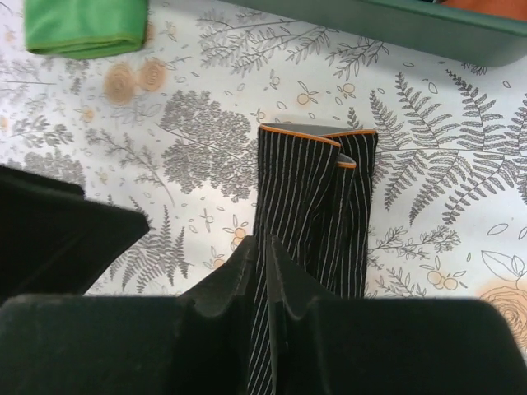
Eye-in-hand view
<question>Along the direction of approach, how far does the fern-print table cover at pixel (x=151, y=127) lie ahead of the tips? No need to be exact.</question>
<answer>16 centimeters</answer>
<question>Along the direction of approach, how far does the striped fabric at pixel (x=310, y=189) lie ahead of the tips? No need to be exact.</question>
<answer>6 centimeters</answer>
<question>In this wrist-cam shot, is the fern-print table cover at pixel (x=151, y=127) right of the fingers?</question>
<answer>no</answer>
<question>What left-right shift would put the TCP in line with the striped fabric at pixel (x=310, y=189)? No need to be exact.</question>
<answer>right 3 centimeters</answer>
